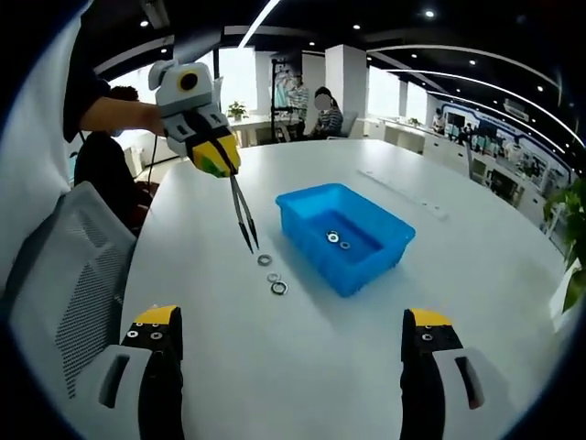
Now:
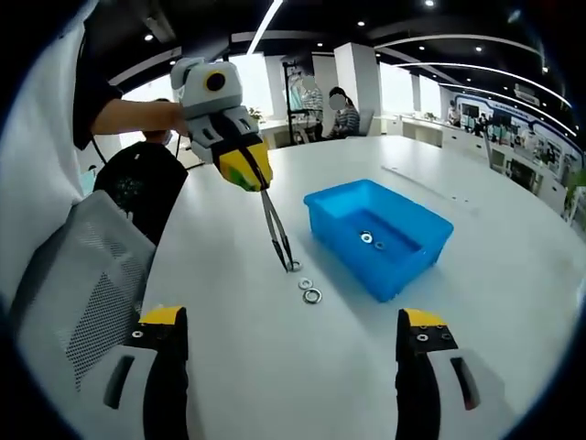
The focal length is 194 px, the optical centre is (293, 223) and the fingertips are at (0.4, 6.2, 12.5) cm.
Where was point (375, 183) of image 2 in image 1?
[346, 187]
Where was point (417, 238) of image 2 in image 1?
[381, 240]
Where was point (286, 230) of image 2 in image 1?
[252, 214]
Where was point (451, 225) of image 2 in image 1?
[414, 229]
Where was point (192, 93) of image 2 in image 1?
[167, 93]
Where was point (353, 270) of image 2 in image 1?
[318, 267]
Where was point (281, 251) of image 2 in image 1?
[248, 234]
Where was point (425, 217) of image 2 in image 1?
[389, 222]
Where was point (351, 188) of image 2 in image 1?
[322, 191]
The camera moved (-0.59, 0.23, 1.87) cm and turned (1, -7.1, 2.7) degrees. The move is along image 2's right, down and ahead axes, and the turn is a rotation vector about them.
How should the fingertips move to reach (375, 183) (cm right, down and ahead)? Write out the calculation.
Same point in image 1: (346, 187)
Lens distortion: small
With the camera's turn undone = (346, 187) rotated by (-1, 7.1, -2.7) degrees = (371, 186)
Parallax in x = 371 - 375 = -4 px, too small to triangulate
Estimated depth ~ 27.7 cm
Right of the camera ~ 12.7 cm
Down from the camera ~ -6.2 cm
From the fingertips = (right, down, depth) - fingertips = (12.7, -6.2, 27.7) - (0.4, 6.2, 12.5) = (12.3, -12.4, 15.2) cm
If I closed now, would that point be between the fingertips? no
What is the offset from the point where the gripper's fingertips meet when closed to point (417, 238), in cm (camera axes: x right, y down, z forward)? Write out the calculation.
Same point in image 1: (381, 240)
Lens distortion: too large to triangulate
Estimated depth ~ 22.0 cm
Right of the camera ~ 16.6 cm
Down from the camera ~ 2.0 cm
From the fingertips = (right, down, depth) - fingertips = (16.6, 2.0, 22.0) - (0.4, 6.2, 12.5) = (16.2, -4.2, 9.5) cm
If I closed now, would that point be between the fingertips? no
